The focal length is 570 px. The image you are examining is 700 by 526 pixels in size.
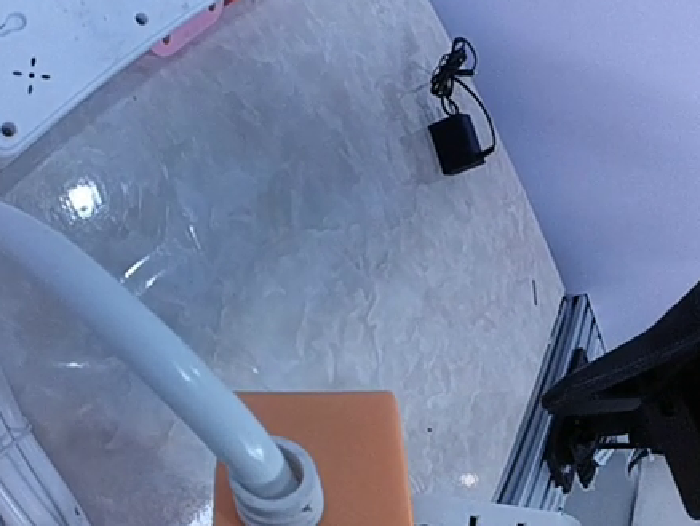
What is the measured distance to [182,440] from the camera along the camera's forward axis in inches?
9.56

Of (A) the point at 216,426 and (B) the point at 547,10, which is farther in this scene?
(B) the point at 547,10

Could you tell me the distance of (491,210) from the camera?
57.8cm

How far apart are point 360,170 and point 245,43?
0.404 ft

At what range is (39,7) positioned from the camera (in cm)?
17.4

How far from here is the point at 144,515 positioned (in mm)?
217

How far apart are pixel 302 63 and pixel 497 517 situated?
337 millimetres

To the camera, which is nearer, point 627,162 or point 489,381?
point 489,381

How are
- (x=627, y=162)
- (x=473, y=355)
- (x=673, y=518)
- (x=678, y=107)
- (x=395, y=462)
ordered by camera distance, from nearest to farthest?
(x=395, y=462) → (x=473, y=355) → (x=678, y=107) → (x=627, y=162) → (x=673, y=518)

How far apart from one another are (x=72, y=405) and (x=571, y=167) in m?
0.65

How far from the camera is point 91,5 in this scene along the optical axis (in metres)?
0.19

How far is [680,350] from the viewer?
156 millimetres

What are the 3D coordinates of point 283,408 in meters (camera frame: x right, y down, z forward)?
(-0.011, 0.025, 0.093)

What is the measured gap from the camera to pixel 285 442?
7.9 cm

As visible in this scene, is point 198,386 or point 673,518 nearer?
point 198,386

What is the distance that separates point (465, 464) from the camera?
425 mm

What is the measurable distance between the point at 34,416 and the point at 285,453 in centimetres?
16.4

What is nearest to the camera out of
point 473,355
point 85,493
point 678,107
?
point 85,493

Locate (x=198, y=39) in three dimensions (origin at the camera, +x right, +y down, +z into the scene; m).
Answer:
(-0.089, -0.134, 0.312)

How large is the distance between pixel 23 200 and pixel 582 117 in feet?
2.07

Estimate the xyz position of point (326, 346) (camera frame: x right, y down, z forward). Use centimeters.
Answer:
(-1.4, 4.9, 33.4)

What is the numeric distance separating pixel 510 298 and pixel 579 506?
0.911 ft

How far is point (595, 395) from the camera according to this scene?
0.17 metres
